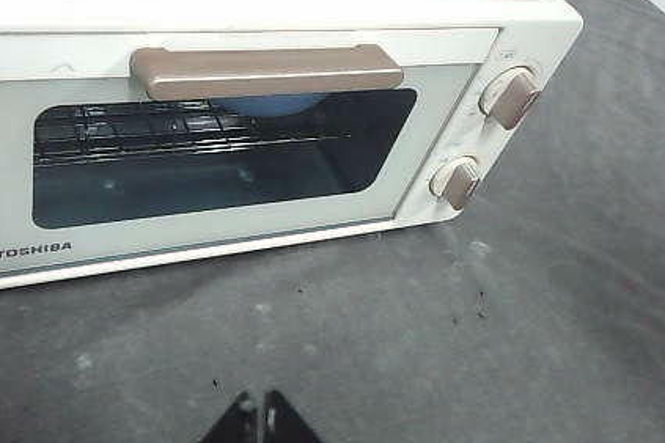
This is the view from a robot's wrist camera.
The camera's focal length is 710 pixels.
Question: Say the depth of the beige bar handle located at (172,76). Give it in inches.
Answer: 12.0 in.

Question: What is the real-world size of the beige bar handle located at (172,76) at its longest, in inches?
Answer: 5.2 in.

